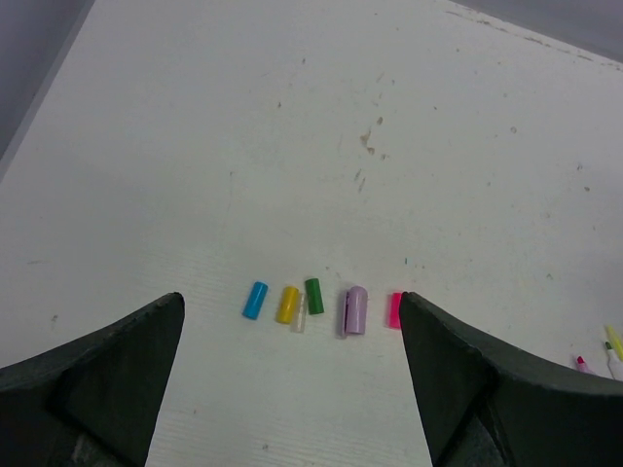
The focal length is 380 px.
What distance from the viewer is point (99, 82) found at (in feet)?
1.148

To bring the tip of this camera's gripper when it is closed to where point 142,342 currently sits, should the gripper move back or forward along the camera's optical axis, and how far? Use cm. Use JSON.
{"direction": "back", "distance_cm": 4.1}

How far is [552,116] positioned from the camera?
451 mm

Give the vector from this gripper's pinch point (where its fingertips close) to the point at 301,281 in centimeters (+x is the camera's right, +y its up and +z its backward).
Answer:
(-0.6, -1.6, -18.7)

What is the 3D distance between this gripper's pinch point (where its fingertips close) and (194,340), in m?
0.191

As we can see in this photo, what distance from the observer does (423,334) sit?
0.396 feet

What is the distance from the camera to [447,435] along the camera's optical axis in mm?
102

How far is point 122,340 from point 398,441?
28.8 centimetres

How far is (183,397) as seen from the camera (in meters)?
0.293

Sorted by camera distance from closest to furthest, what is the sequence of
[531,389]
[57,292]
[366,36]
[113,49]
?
[531,389] → [57,292] → [113,49] → [366,36]

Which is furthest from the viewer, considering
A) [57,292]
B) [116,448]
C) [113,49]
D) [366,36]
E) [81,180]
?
[366,36]

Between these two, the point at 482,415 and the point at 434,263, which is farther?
the point at 434,263

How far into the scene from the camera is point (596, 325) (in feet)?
1.256

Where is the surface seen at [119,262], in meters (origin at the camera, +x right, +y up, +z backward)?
(-0.163, -0.021, -0.310)

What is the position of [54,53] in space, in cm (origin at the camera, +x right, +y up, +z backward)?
(-24.8, 17.2, -35.5)

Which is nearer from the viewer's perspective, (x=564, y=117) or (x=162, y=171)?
(x=162, y=171)

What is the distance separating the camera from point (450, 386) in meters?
0.100

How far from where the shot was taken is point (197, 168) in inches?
13.60

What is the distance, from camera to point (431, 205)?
383mm

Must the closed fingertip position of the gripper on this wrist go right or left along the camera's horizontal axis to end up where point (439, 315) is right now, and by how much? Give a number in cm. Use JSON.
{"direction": "right", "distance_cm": 4.6}

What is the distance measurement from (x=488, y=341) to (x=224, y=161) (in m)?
0.303

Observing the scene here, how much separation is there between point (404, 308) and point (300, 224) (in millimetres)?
214

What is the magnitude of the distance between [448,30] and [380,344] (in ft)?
1.248

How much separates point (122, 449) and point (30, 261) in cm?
27.1

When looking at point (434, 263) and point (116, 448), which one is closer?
point (116, 448)

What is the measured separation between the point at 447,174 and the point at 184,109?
271 millimetres

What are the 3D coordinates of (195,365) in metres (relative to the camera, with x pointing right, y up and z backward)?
(-0.097, -0.103, -0.301)
